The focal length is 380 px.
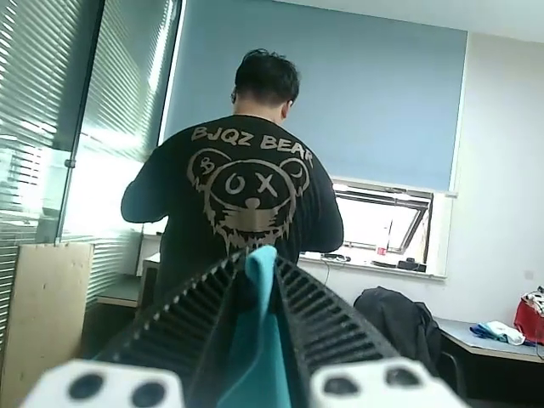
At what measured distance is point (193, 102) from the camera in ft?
7.332

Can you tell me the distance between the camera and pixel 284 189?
1013 mm

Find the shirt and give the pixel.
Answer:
(255, 356)

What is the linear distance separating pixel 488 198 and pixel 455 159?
297mm

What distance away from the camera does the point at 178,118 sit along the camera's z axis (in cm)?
222.9

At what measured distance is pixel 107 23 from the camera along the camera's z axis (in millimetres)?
1582

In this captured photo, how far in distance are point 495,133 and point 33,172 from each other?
7.625 feet

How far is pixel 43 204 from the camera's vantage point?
4.537ft

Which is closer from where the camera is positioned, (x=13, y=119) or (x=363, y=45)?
(x=13, y=119)

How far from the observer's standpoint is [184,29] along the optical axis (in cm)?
226.0

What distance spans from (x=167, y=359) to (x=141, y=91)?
206.9 cm

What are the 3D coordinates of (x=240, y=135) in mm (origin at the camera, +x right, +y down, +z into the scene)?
(-107, -188, 1045)

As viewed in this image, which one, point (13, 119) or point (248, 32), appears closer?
point (13, 119)

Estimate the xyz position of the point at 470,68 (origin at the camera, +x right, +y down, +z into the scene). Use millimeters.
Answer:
(1124, -803, 2275)

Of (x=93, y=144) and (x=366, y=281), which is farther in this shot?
(x=366, y=281)

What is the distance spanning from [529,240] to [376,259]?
88.4 cm

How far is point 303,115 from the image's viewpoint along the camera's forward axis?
2.221 meters

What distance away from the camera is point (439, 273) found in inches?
86.68
